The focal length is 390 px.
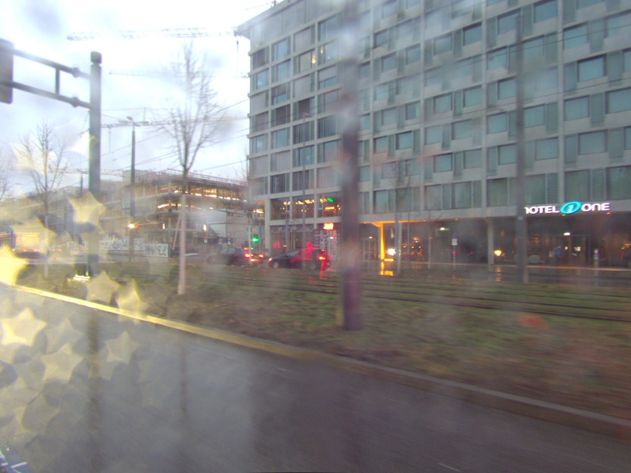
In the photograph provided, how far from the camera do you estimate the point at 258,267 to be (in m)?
24.1

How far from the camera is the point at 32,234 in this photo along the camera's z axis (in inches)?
1770

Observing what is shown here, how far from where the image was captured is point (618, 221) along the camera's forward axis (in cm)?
3151

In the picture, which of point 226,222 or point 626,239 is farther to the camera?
point 226,222

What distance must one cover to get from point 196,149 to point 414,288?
7512 millimetres

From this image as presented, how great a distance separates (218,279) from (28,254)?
4081 cm

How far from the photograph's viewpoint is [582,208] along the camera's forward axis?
31012mm

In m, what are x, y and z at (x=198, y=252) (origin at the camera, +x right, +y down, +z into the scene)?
(-21.51, 2.83, 71.79)

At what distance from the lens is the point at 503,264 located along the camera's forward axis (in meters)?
36.3

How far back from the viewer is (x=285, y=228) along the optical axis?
2104 inches

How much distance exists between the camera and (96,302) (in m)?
9.00

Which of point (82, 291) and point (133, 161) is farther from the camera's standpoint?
point (133, 161)

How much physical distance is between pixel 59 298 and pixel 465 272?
27.3 metres

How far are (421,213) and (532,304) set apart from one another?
3112 centimetres

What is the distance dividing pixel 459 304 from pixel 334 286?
16.8 feet

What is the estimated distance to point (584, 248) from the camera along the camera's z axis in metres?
33.2

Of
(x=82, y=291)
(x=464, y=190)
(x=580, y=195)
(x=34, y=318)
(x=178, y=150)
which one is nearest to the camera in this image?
(x=34, y=318)

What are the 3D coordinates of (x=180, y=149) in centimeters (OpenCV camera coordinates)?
(-348, -218, 1001)

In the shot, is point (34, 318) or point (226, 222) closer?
point (34, 318)

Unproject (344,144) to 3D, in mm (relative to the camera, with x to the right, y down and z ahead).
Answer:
(463, -1410, 6237)

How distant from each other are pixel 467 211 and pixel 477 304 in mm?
29631

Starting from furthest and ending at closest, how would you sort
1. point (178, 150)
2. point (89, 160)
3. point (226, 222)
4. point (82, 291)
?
point (226, 222) → point (89, 160) → point (82, 291) → point (178, 150)

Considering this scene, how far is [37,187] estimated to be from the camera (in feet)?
51.7
